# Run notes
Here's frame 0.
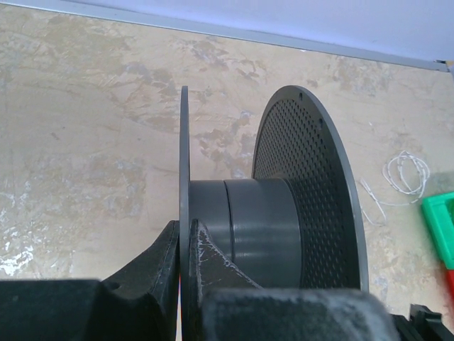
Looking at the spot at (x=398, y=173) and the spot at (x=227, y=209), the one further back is the spot at (x=398, y=173).
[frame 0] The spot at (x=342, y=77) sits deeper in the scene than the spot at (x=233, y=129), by 0.126m.
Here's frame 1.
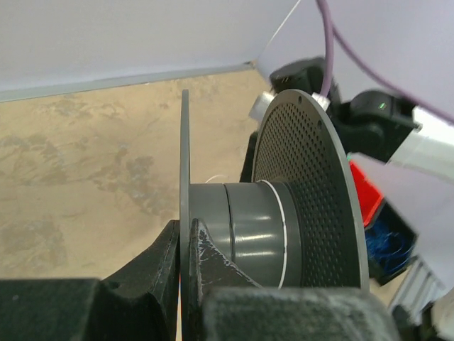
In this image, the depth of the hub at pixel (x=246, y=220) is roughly 0.170m.
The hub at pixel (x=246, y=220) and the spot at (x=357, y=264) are 0.065m apart.
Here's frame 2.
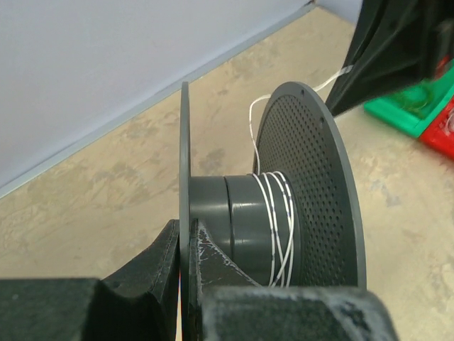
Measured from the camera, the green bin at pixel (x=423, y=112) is 0.589m away.
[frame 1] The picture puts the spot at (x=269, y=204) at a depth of 0.177m.
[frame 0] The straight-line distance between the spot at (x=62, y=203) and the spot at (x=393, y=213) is 0.526m.
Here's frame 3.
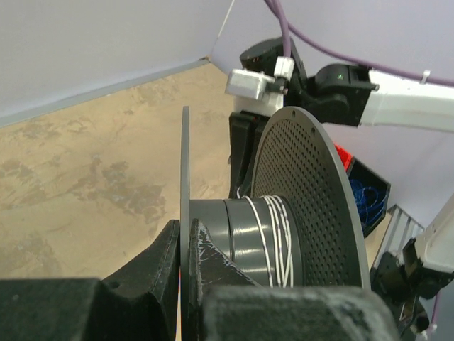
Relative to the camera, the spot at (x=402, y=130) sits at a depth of 0.799m.
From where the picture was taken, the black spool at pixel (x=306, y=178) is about 0.160m away.
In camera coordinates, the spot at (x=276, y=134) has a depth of 0.199m.
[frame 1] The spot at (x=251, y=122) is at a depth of 0.805m.
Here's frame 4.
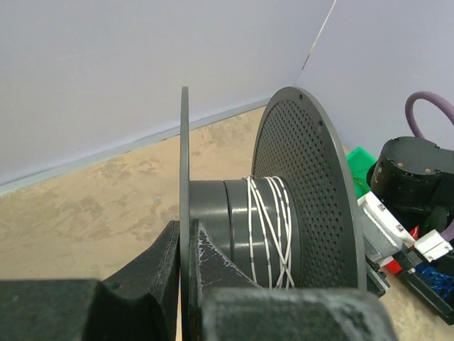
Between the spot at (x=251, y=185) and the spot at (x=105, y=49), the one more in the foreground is the spot at (x=251, y=185).
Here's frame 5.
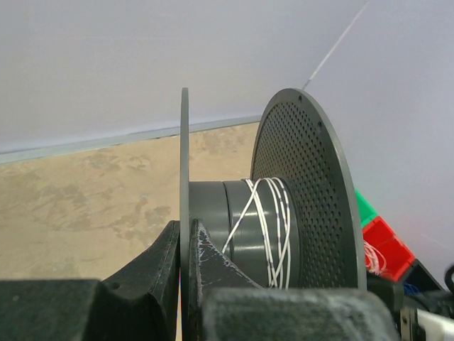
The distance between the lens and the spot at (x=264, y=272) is 0.152m.
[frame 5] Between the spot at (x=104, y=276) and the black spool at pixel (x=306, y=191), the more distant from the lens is the spot at (x=104, y=276).
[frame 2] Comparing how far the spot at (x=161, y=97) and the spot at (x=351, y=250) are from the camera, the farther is the spot at (x=161, y=97).
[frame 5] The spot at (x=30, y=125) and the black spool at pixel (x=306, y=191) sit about 0.592m from each other.
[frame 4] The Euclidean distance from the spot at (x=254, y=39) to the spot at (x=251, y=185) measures 0.655m.
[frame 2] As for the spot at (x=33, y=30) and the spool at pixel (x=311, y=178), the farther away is the spot at (x=33, y=30).
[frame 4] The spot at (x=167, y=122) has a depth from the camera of 0.773m.
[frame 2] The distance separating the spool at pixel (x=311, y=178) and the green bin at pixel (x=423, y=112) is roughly 0.546m.
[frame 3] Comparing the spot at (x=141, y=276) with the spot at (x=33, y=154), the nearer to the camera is the spot at (x=141, y=276).
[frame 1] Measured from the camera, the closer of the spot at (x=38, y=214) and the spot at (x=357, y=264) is the spot at (x=357, y=264).
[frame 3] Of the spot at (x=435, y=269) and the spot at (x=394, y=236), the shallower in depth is the spot at (x=435, y=269).
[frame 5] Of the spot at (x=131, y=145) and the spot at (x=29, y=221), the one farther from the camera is the spot at (x=131, y=145).
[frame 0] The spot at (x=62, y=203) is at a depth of 0.350m.
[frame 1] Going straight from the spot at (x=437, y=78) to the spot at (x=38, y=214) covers 0.827m.
